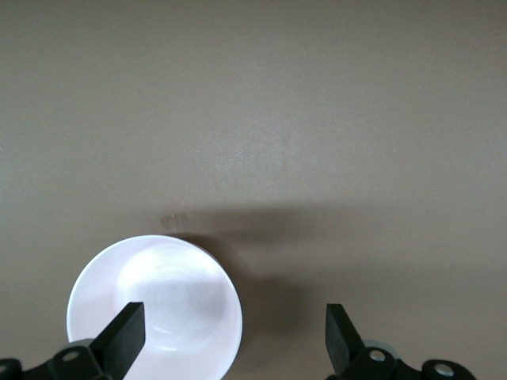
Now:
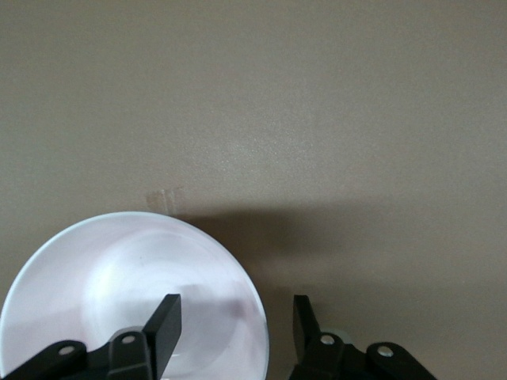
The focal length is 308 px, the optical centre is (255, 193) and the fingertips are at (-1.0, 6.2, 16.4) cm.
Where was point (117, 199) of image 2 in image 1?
[140, 221]
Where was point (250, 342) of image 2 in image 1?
[232, 322]
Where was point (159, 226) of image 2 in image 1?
[170, 241]
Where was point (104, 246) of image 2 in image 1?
[130, 255]
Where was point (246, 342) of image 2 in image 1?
[230, 322]
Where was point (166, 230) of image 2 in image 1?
[175, 244]
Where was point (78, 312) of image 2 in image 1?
[112, 300]
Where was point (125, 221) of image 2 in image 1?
[143, 240]
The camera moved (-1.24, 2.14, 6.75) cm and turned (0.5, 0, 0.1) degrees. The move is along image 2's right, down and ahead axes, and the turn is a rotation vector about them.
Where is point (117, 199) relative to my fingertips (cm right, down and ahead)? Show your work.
In image 1: (140, 221)
Lens distortion: small
With the camera's turn undone = (140, 221) rotated by (-0.5, 0, -0.1) degrees = (140, 224)
Shift in y = 224 − 199 = 25 px
Pixels from centre = 224 − 193 = 31 px
Depth = (focal length × move down − pixels from centre × move ahead) ÷ shift = (308 × 2.14 − 31 × 6.75) ÷ 25 = (659.12 − 209.25) ÷ 25 = 449.87 ÷ 25 = 18.0 cm
Right of the camera = (x − centre x) × depth ÷ focal length = (117 − 255) × 18.0 ÷ 308 = -8.1 cm
Down from the camera = (y − centre y) × depth ÷ focal length = (199 − 193) × 18.0 ÷ 308 = 0.4 cm
From the fingertips = (right, down, depth) − fingertips = (-8.1, 0.4, 18.0) − (-1.0, 6.2, 16.4) = (-7.1, -5.8, 1.6) cm
Between the fingers? no
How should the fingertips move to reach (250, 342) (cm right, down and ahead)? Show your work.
In image 1: (232, 322)
Lens distortion: small, but there's too little parallax to triangulate reliably
Depth ≈ 16.3 cm
Right of the camera = (x − centre x) × depth ÷ focal length = (250 − 255) × 16.3 ÷ 308 = -0.3 cm
Down from the camera = (y − centre y) × depth ÷ focal length = (342 − 193) × 16.3 ÷ 308 = 7.9 cm
From the fingertips = (right, down, depth) − fingertips = (-0.3, 7.9, 16.3) − (-1.0, 6.2, 16.4) = (0.7, 1.7, -0.1) cm
Between the fingers? maybe
